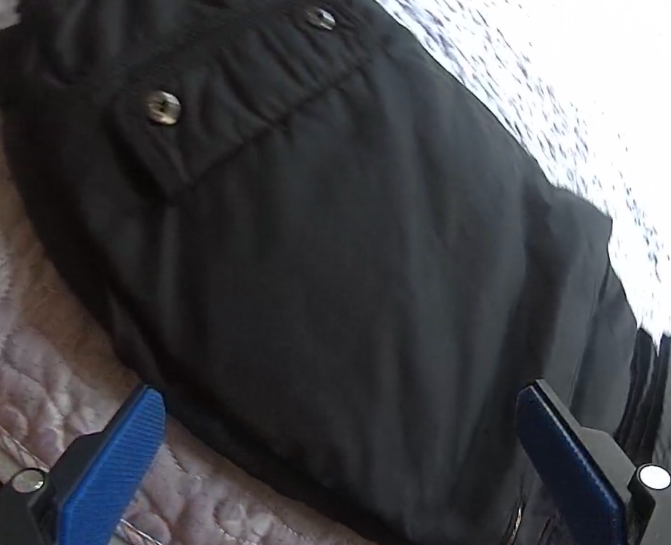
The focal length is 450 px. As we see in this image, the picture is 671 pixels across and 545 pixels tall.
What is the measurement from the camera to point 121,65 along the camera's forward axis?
137 millimetres

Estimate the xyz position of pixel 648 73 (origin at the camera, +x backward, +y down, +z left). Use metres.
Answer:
(-1.069, -0.628, -1.003)

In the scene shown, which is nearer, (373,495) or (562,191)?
(373,495)

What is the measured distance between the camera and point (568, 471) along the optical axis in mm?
82

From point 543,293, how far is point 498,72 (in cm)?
26.7

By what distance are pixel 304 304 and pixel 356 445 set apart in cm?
5.8

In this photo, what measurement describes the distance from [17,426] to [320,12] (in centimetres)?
21.0

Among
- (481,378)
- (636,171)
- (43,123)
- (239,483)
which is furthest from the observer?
(636,171)

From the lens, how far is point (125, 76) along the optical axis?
5.38 inches

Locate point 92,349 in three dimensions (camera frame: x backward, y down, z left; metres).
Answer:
(-0.141, 0.028, 0.087)

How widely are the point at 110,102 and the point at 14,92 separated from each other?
0.047 metres

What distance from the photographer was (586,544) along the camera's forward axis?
0.224 ft

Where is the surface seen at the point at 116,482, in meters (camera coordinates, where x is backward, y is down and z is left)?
(-0.087, 0.049, 0.051)

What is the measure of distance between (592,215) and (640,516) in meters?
0.263

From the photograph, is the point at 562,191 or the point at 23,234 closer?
the point at 23,234

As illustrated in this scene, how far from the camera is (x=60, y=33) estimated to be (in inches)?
5.13

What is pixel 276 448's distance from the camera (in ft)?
0.482

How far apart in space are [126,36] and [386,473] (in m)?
0.200

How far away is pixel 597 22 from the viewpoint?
88.8cm

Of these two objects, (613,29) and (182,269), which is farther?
(613,29)

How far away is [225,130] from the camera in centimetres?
15.0

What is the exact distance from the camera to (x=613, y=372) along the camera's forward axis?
27.3 centimetres

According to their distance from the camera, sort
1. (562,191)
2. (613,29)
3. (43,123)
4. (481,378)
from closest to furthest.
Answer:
(43,123), (481,378), (562,191), (613,29)
